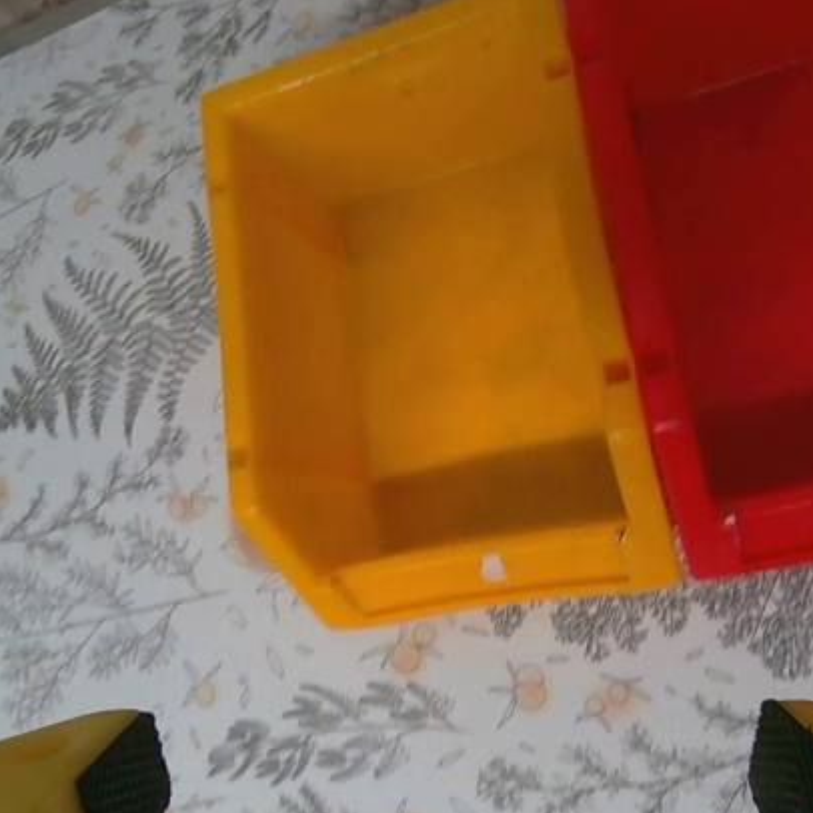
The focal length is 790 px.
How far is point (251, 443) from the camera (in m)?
0.23
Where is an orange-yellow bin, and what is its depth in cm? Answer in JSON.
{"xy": [463, 325], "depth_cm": 29.5}
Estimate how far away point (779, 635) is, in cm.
24.8
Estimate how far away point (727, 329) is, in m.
0.26
